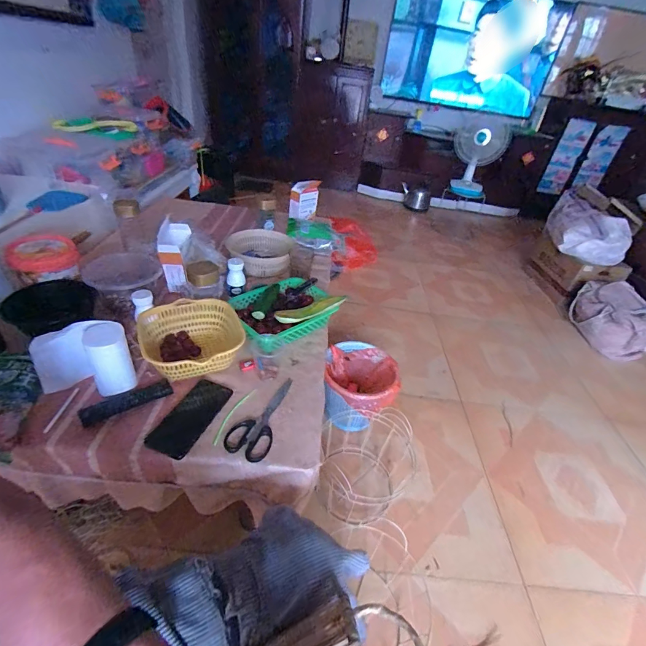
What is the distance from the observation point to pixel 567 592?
2.832 ft

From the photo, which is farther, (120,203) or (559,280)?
(559,280)

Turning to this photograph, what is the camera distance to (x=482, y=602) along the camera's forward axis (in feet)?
2.741

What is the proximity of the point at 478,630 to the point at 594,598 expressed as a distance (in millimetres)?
333

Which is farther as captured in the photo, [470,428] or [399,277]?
[399,277]

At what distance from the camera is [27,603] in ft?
0.865

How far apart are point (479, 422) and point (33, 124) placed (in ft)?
6.343

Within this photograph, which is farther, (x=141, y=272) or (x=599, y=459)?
(x=599, y=459)

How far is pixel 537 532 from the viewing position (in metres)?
0.981

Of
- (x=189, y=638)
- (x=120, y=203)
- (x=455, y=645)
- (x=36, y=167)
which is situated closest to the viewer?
(x=189, y=638)

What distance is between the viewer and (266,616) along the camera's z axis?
39.5cm

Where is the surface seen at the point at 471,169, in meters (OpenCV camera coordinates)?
(1.068, -1.108, 2.503)

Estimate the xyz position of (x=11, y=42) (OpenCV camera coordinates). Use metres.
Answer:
(-1.085, -0.979, 1.210)

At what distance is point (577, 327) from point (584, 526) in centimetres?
103.0

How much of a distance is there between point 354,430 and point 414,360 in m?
0.510

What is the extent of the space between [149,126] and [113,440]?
157.8 cm

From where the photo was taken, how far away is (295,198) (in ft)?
4.281

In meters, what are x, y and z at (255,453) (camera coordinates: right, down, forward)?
(-0.113, 0.219, 0.584)

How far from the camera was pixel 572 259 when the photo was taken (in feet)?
6.505

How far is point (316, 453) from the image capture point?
61.4cm

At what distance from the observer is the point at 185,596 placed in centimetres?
38.8

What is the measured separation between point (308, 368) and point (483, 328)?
4.640 feet

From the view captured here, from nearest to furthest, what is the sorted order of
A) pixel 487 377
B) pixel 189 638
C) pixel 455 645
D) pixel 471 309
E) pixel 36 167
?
pixel 189 638
pixel 455 645
pixel 36 167
pixel 487 377
pixel 471 309
